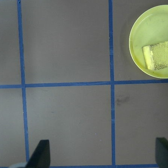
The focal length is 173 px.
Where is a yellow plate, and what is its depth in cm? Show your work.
Position in the image: (143, 29)
Edge pixels: (165, 5), (165, 78)
Size in the image = 78 - 5 = 73 px
True size ≈ 18.4 cm
Distance = focal length * true size / size in the image = 173 * 18.4 / 73 = 43.6 cm
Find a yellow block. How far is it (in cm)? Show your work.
Position in the image: (160, 54)
Edge pixels: (157, 43), (163, 68)
Size in the image = sqrt((163 - 157)^2 + (68 - 43)^2) = 26 px
True size ≈ 5.9 cm
Distance = focal length * true size / size in the image = 173 * 5.9 / 26 = 39.3 cm
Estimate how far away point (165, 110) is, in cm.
47.1
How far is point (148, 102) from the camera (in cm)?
47.1
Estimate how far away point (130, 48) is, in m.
0.443
